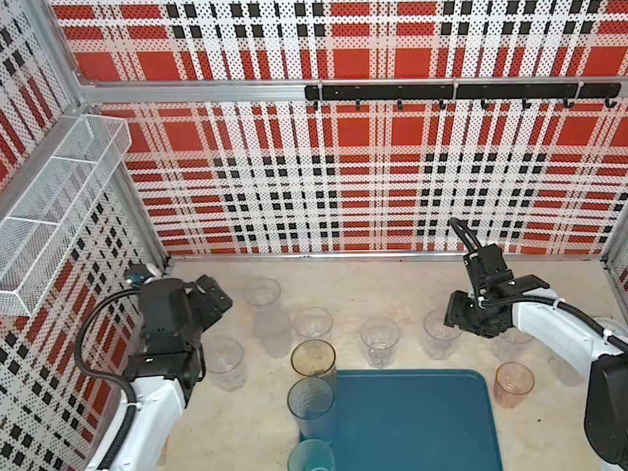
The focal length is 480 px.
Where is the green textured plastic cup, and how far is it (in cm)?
(312, 466), 87.1 cm
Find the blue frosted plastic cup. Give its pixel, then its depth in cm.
(311, 399), 89.3 cm
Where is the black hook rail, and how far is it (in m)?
(398, 93), 0.897 m
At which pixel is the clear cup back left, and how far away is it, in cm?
(262, 292), 112.0 cm
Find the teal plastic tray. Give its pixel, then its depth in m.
(437, 438), 0.916 m
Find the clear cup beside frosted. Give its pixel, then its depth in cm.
(309, 322), 106.9 cm
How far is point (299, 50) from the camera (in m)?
0.87
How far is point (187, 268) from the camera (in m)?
1.22
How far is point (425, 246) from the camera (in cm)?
127.3
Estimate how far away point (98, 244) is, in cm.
101.1
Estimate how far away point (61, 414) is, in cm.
87.7
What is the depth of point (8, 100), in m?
0.76
